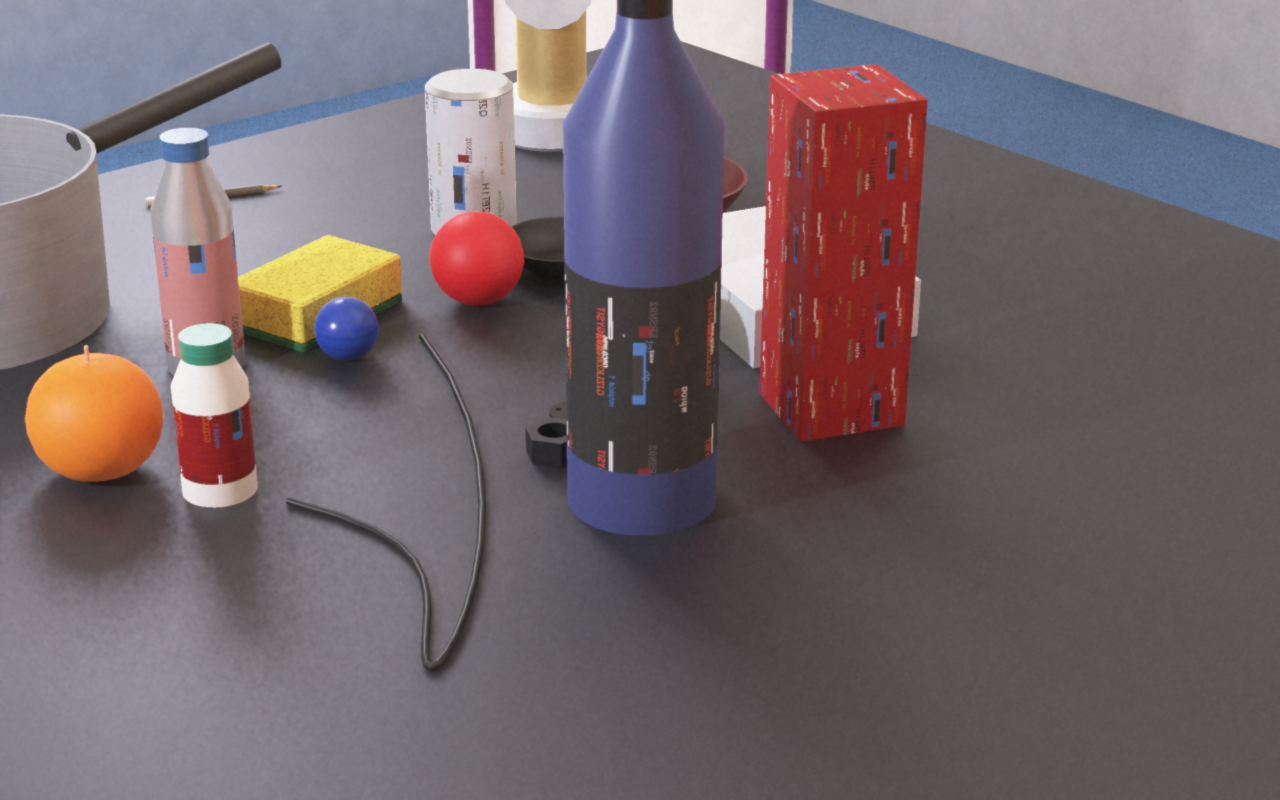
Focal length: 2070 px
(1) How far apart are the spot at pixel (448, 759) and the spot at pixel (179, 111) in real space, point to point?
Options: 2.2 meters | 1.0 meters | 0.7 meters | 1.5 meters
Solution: 0.7 meters
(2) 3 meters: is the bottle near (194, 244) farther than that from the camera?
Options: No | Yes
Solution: No
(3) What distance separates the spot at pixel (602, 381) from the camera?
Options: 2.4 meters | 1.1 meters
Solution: 1.1 meters
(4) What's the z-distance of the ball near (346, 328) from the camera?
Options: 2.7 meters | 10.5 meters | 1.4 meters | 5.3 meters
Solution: 1.4 meters
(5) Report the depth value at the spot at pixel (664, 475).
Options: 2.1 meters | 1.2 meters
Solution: 1.2 meters
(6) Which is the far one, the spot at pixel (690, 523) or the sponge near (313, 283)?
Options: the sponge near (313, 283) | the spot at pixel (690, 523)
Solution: the sponge near (313, 283)
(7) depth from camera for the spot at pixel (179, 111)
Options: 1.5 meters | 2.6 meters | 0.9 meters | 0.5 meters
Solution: 1.5 meters
